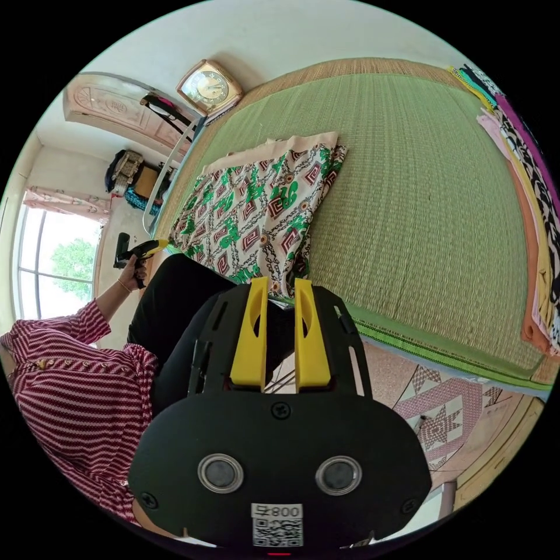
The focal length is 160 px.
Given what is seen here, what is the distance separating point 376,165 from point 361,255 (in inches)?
7.58

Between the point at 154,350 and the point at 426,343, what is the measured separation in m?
0.638

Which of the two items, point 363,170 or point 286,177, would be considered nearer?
point 363,170

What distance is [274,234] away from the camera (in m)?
0.316

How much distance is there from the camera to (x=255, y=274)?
0.324 meters

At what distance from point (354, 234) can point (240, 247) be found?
246mm

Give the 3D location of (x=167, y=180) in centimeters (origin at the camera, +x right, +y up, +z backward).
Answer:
(-177.1, 159.7, -186.3)

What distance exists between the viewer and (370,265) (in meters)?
0.234

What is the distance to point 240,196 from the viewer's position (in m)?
0.434

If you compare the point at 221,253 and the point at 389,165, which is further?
the point at 221,253

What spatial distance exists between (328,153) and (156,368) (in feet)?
2.141

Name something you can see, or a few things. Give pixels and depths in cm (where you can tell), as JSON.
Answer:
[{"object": "clock", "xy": [209, 87]}, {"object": "black-clad leg", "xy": [175, 303], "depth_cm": 44.6}, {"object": "green woven mat", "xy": [420, 192]}, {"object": "floral short sleeve", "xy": [257, 207], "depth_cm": 38.1}]

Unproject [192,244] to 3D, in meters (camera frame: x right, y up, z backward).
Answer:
(-0.294, 0.131, -0.478)

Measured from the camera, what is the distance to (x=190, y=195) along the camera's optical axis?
0.602 meters

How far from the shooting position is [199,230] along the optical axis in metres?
0.500

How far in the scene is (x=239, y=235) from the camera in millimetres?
392

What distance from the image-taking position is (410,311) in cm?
19.3
